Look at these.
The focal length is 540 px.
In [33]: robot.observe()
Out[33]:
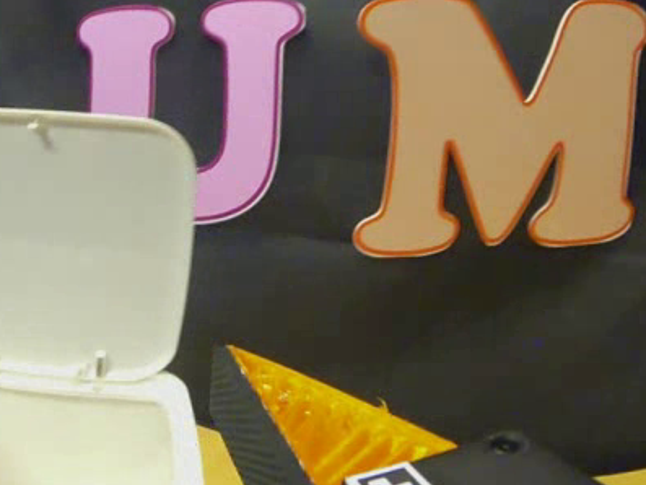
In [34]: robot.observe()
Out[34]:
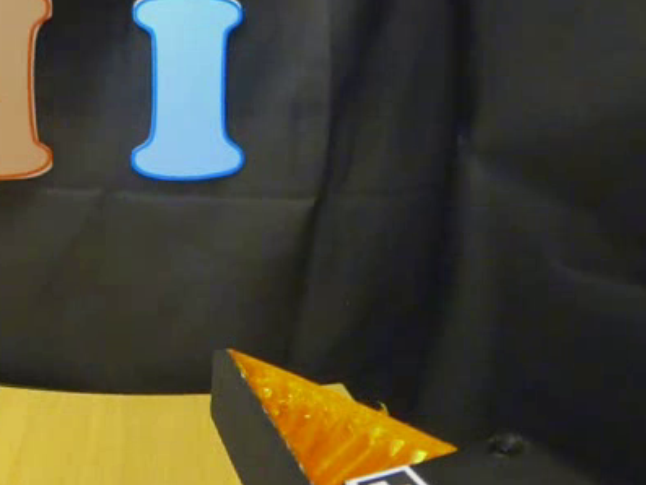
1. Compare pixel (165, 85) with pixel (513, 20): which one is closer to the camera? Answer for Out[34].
pixel (165, 85)
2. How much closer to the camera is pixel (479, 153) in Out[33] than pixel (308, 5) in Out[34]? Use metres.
0.158 m
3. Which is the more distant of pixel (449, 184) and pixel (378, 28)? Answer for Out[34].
pixel (449, 184)
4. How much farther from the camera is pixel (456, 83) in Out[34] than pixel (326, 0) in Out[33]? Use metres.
0.313 m
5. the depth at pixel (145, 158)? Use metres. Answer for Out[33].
approximately 0.312 m
